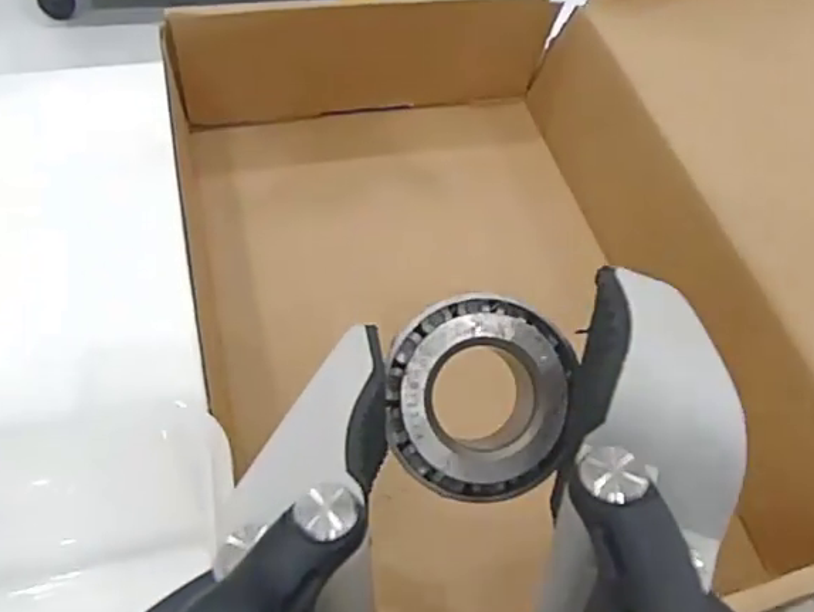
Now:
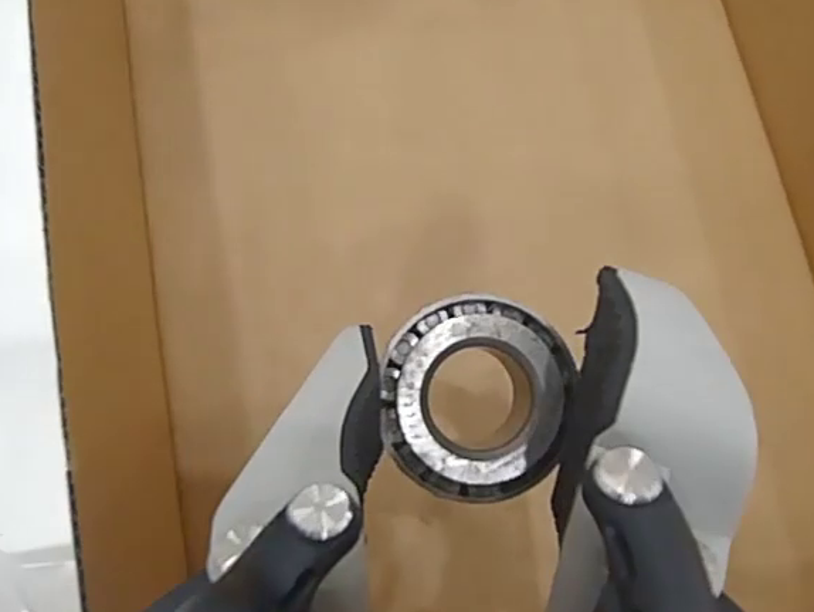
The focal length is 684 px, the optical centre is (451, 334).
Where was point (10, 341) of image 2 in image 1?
[116, 402]
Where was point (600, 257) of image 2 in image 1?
hidden
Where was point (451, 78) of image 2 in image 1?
[408, 239]
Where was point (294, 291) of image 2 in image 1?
[313, 363]
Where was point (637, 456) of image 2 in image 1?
moved
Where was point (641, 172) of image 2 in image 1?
[532, 287]
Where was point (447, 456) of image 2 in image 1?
moved
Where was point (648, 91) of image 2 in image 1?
[532, 242]
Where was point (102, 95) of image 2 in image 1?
[198, 242]
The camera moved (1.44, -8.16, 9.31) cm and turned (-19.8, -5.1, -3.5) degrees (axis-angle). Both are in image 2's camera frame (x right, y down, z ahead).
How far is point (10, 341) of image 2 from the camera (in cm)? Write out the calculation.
Match in image 1: (116, 402)
Lens distortion: small
With the camera's turn undone = (116, 402) rotated by (19.8, 5.1, 3.5) degrees = (184, 145)
Parallax in y = 145 - 341 = -196 px
Pixels from centre = 145 - 334 = -189 px
Depth = (focal length * move down - pixels from centre * move ahead) / parallax = (684 * (-8.16) - (-189) * 9.31) / (-196) = (-5581.44 - (-1759.59)) / (-196) = -3821.85 / (-196) = 19.5 cm
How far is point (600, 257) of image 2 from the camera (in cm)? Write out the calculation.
Match in image 1: hidden, so can't triangulate
Estimated depth ≈ 20.7 cm
